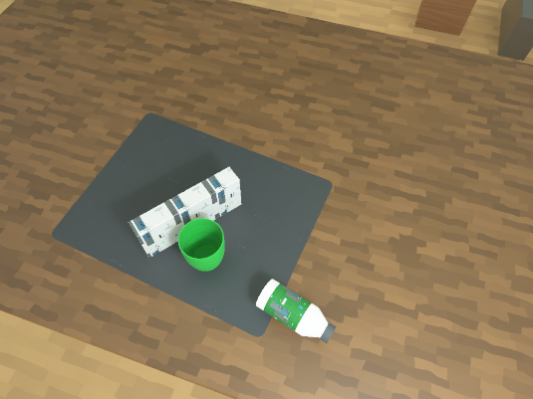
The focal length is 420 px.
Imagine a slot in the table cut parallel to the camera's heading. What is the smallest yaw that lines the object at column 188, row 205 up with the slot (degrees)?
54
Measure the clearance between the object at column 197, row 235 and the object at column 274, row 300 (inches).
3.5
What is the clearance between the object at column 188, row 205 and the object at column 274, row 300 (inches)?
6.6
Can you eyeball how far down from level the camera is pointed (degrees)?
59
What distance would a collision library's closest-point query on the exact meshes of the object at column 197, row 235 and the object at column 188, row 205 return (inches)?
0.8
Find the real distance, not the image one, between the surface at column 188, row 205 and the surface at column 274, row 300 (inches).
8.4
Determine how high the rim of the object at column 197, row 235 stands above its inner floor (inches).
3.1
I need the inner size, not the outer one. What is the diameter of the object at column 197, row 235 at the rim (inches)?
2.8
